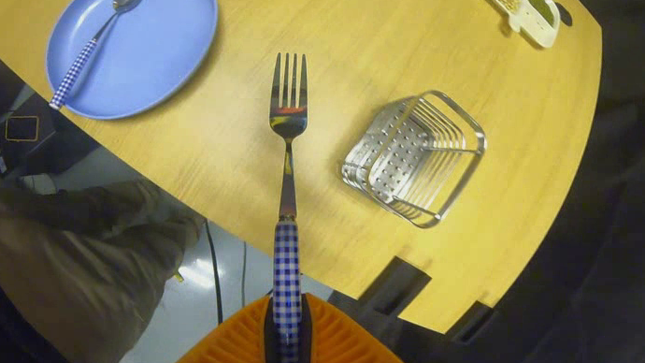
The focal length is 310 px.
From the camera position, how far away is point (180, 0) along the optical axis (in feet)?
0.818

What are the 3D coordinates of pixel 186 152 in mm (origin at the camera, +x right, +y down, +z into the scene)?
(-133, -33, 279)

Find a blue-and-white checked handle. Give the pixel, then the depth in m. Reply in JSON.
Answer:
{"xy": [287, 266], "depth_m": 0.129}

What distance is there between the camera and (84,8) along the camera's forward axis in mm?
214

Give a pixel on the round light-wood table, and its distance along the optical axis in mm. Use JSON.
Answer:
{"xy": [359, 16], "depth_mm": 295}

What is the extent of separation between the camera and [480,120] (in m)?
0.333

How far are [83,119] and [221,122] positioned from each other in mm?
159

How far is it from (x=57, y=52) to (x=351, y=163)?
0.357 m

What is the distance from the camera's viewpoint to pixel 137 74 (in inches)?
9.98

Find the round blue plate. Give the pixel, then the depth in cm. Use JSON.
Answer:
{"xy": [153, 52], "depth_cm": 25.4}

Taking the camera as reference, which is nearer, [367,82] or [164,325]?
[367,82]

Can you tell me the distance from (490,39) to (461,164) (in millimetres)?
206

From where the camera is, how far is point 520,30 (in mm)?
337

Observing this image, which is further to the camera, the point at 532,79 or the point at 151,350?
the point at 151,350

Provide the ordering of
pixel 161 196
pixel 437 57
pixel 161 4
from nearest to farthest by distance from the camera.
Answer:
pixel 161 4
pixel 437 57
pixel 161 196

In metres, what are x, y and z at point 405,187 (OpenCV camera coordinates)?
(0.089, 0.008, 0.321)

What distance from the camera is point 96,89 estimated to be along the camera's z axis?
0.243 m

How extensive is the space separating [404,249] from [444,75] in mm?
234

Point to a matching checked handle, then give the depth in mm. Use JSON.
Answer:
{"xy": [97, 40], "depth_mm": 229}

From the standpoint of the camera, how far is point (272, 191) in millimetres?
300

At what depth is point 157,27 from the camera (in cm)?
25.1
